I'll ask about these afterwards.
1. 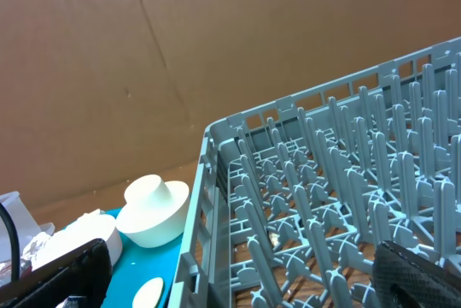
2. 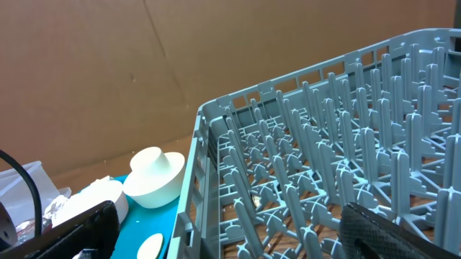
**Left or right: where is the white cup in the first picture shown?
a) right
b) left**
b) left

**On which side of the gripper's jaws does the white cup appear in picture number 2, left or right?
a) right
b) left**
b) left

